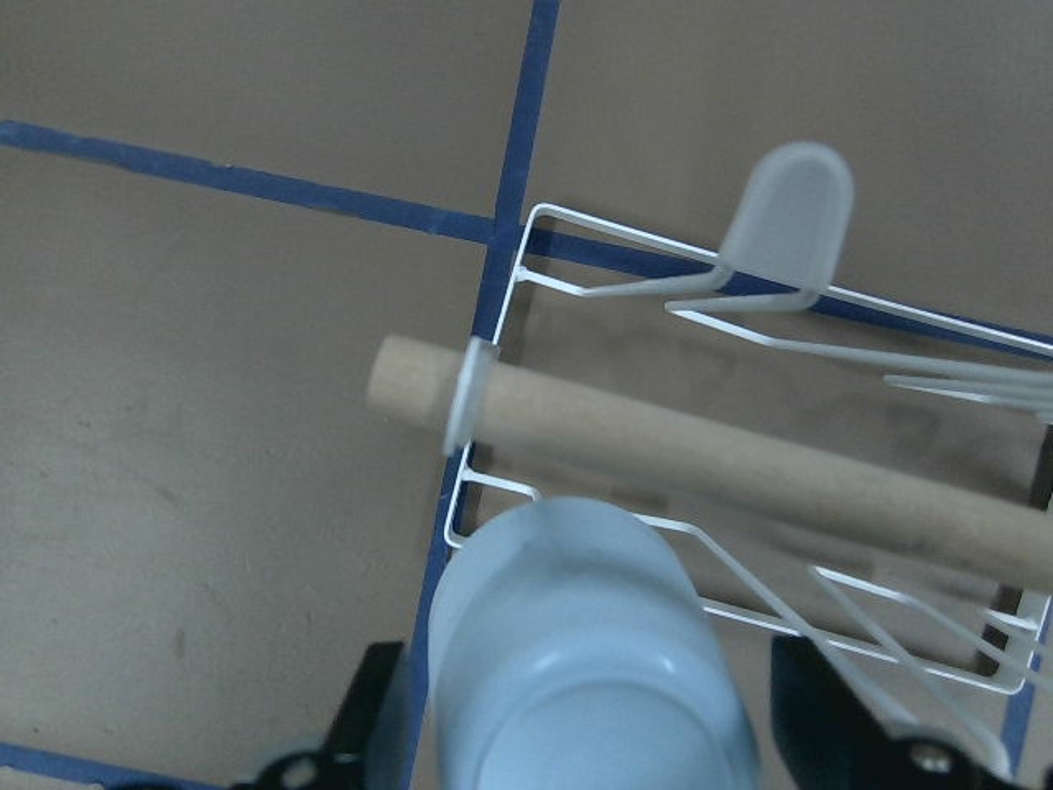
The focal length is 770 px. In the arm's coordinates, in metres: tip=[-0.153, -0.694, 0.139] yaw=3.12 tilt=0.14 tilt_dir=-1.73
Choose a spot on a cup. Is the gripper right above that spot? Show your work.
Cup: pixel (576, 659)
Spot straight below the gripper: (586, 670)
Gap right in the picture ~ -0.003 m
Gap up in the picture ~ 0.008 m
Picture right, in the arm's axes = (cos(yaw), sin(yaw)) = (cos(3.12), sin(3.12)) = (-1.000, 0.022)
Picture up, in the arm's axes = (-sin(yaw), cos(yaw)) = (-0.022, -1.000)
Move = gap right * picture right + gap up * picture up = -0.003 * (-1.000, 0.022) + 0.008 * (-0.022, -1.000) = (0.003, -0.008) m
New position = tip + move = (-0.153, -0.694) + (0.003, -0.008) = (-0.150, -0.702) m
Distance to move = sqrt(0.003**2 + (-0.008)**2) = 0.009 m
Lined up (within 0.02 m)? 0.009 < 0.02, so yes
